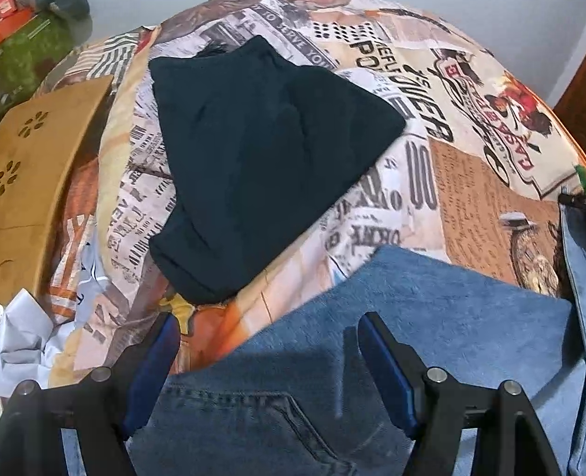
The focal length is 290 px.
Of the point at (276, 433) and the point at (129, 176), the one with the larger depth is the point at (129, 176).
Measured point to point, the point at (345, 457) and the point at (129, 176) are 32.5 cm apart.
Between the point at (274, 92) and the point at (313, 57), the one lying at greater depth is the point at (313, 57).
Comparing the point at (345, 457) with the point at (210, 42), the nearer to the camera is the point at (345, 457).
As the crow flies, the point at (210, 42) to the point at (274, 92) is 21.3 cm.
